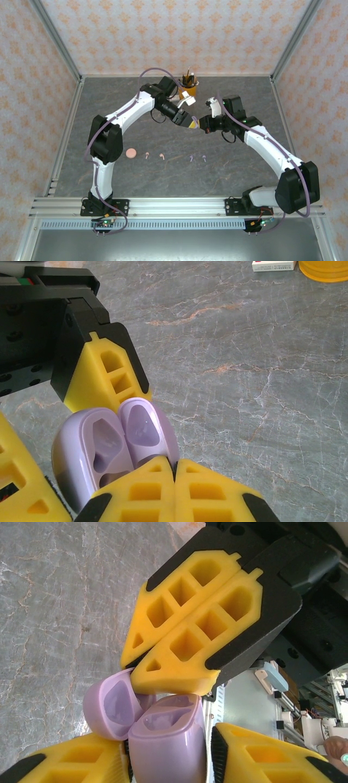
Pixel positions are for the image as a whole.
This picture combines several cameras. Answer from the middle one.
Depth of pixel column 150, row 436 from the viewer? -> 9.3 centimeters.
which is nearer, the flipped-open lid located at column 142, row 427 or pixel column 185, row 271 -> The flipped-open lid located at column 142, row 427.
pixel column 207, row 399 further than 60 centimeters from cam
Write 1 for yes and 0 for no. -> 0
How far off is pixel column 261, row 346 from whoever took this picture? -> 27.5 centimeters.
Depth order question: does pixel column 289, row 477 come after pixel column 91, row 412 going away from the camera? Write 1 for yes and 0 for no. -> 1
Depth to pixel column 223, row 432, please. -> 26.5 centimeters.
Quick check: how far is pixel column 91, row 412 from the flipped-open lid located at column 142, row 427? -> 2.4 centimeters.
